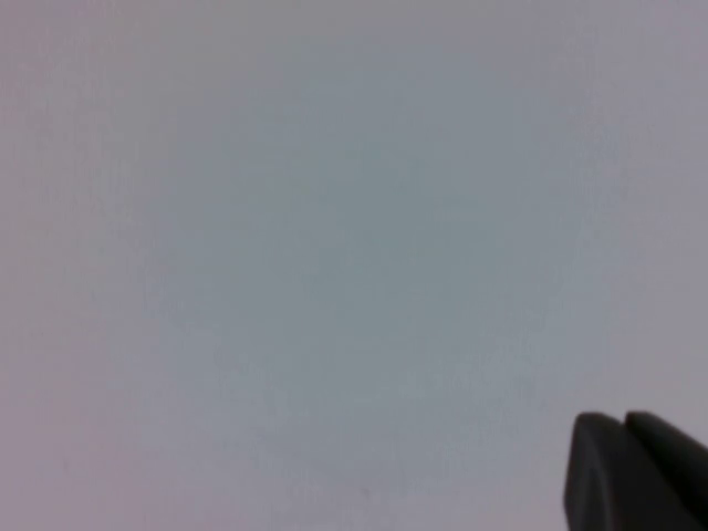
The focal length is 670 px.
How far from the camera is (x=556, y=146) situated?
12.46 inches

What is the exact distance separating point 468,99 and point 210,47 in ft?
0.42

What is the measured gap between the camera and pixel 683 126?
12.34 inches

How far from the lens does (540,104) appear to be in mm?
316

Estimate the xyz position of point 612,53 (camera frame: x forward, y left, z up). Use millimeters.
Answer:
(313, -124, 102)

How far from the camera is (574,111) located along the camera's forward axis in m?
0.32

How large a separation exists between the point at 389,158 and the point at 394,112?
2.2 centimetres

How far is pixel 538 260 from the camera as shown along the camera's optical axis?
1.051 feet

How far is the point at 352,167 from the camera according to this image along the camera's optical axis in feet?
1.07

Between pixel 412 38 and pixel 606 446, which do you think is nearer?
pixel 606 446

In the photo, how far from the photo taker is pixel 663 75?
0.31 metres

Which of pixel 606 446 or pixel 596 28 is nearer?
pixel 606 446

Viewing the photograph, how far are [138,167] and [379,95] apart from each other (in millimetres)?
125

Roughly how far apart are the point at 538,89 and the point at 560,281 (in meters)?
0.09

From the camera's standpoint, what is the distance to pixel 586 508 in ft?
0.34

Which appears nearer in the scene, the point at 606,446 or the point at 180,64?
the point at 606,446

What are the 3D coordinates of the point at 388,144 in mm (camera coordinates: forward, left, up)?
(323, -21, 63)

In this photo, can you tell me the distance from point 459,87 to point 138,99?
0.513 ft

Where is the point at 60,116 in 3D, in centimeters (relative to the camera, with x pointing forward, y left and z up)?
(33.4, 14.1, 7.8)

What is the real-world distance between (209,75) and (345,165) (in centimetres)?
8.0

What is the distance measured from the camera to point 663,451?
0.316ft
